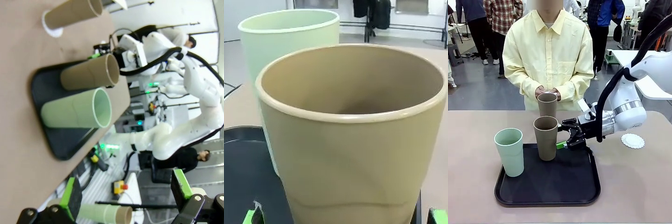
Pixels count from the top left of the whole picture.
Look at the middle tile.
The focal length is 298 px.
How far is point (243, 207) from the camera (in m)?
0.270
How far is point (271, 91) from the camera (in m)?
0.137
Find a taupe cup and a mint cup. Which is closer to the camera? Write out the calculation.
Taupe cup: at (350, 172), depth ~ 10.8 cm
Mint cup: at (289, 34), depth ~ 20.1 cm
Compare the depths: 10.8 < 20.1
Answer: taupe cup
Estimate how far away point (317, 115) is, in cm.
9.8
